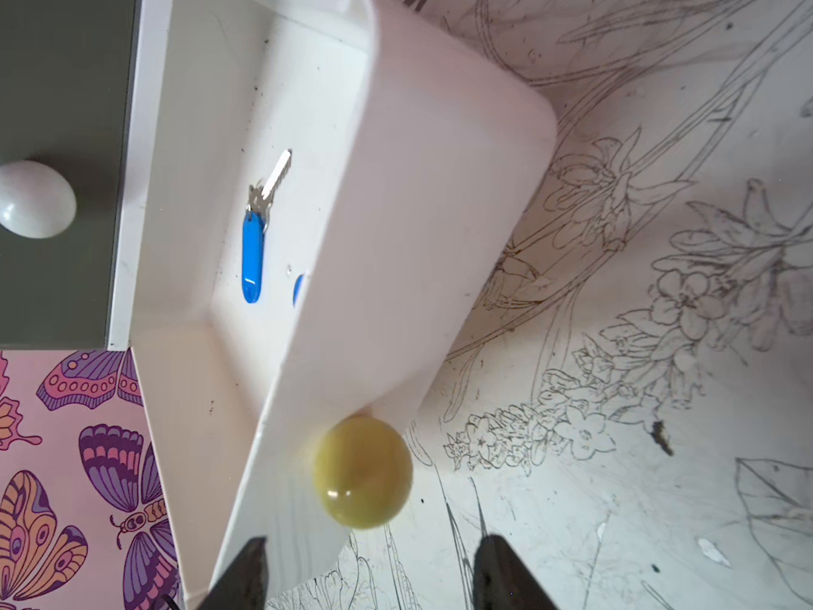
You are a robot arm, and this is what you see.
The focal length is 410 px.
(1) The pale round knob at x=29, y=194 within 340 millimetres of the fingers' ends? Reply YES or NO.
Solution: YES
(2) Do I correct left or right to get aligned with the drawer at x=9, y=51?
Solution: left
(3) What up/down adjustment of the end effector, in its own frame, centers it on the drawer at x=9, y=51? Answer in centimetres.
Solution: 10.6 up
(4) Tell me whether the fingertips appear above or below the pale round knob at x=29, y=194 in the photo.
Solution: below
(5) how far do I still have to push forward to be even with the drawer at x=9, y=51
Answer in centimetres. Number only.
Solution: 11.0
